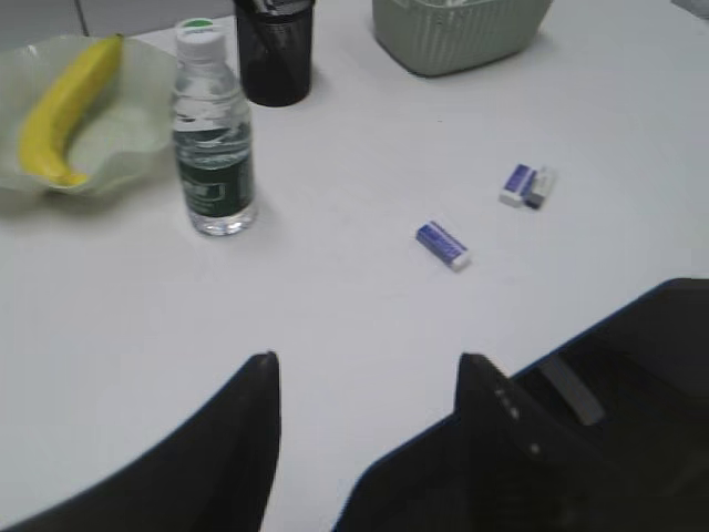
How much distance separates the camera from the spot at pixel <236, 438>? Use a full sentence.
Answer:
The spot at pixel <236, 438> sits 8.5cm from the camera.
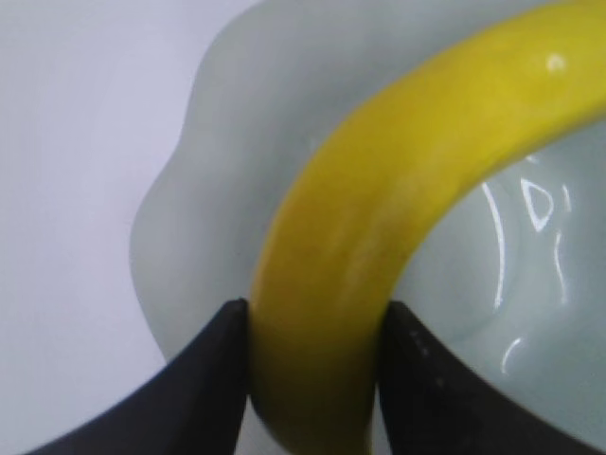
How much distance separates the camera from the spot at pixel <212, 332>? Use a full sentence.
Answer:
The spot at pixel <212, 332> sits 9.9cm from the camera.
